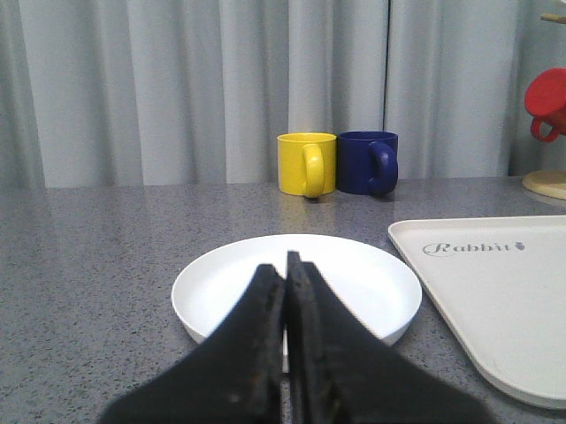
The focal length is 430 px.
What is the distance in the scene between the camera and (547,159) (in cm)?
71.2

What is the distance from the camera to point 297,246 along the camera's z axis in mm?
423

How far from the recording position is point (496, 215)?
0.53 metres

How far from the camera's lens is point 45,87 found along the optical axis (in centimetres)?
66.9

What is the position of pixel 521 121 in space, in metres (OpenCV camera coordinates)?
(0.382, -0.114, 0.703)

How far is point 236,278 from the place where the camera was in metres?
0.38

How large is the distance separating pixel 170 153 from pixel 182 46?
0.17 metres

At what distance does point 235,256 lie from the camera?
0.40 metres

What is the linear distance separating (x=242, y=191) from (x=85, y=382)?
1.414 feet

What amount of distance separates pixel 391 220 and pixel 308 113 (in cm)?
24.7

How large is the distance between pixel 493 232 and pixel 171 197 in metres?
0.43

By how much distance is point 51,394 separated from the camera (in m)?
0.25

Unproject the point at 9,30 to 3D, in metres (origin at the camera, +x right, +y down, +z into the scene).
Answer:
(-0.419, -0.247, 0.666)

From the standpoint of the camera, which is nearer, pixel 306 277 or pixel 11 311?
pixel 306 277

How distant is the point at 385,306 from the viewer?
1.070 ft

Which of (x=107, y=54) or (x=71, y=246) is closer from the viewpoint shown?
(x=71, y=246)

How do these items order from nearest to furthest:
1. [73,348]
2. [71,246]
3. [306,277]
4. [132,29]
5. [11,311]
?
1. [306,277]
2. [73,348]
3. [11,311]
4. [71,246]
5. [132,29]

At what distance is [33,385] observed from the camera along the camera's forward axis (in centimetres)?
25.7

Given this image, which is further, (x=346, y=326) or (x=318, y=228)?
(x=318, y=228)

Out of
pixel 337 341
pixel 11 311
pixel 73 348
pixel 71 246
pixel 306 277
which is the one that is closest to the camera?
pixel 337 341

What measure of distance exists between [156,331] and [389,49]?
1.732ft

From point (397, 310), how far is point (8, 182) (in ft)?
2.26

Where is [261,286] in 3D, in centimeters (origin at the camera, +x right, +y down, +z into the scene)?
(-0.5, 2.3, 10.5)
